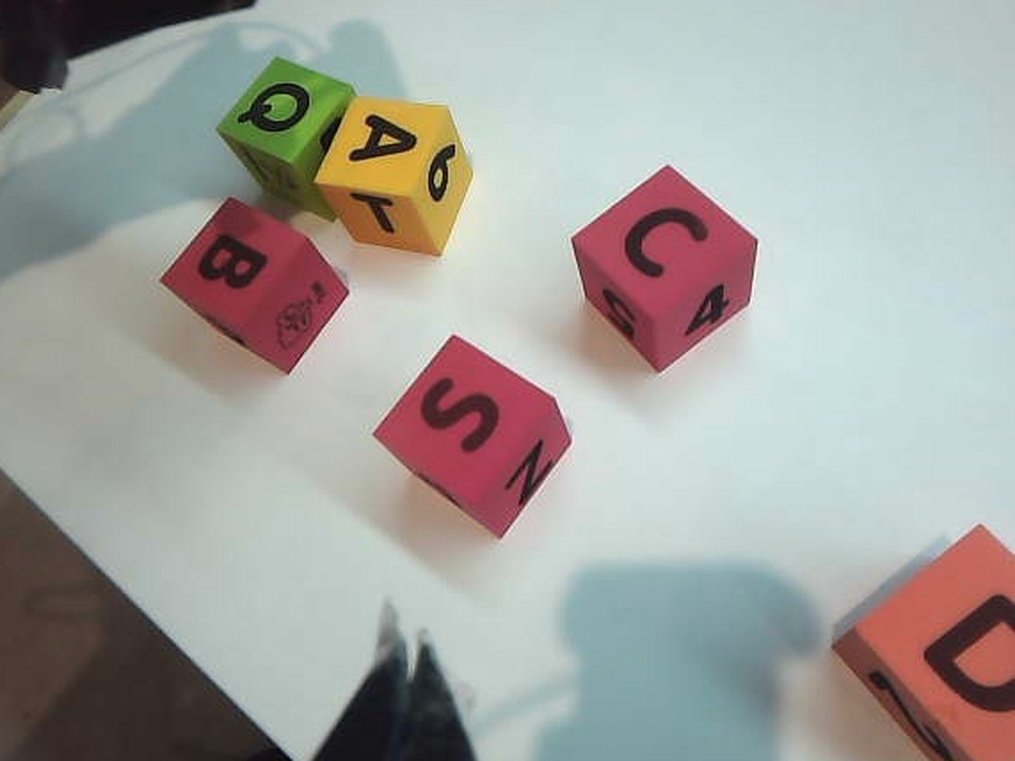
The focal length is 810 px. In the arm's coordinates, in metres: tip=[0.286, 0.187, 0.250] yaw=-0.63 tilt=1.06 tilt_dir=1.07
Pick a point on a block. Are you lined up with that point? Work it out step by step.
Block: pixel (395, 175)
Going straight down, the gripper lands at: (602, 754)
Error right in the picture ≈ -0.075 m
Error up in the picture ≈ 0.225 m
Picture right, in the arm's axes = (cos(yaw), sin(yaw)) = (cos(-0.63), sin(-0.63)) = (0.808, -0.589)
Picture up, in the arm's axes = (-sin(yaw), cos(yaw)) = (0.589, 0.808)
Move = error right · picture right + error up · picture up = -0.075 · (0.808, -0.589) + 0.225 · (0.589, 0.808) = (0.072, 0.226) m
Goal = tip + move = (0.286, 0.187) + (0.072, 0.226) = (0.358, 0.413) m
Distance to move = √(0.072² + 0.226²) = 0.237 m
Lined up (within 0.02 m)? 0.237 ≥ 0.02, so no
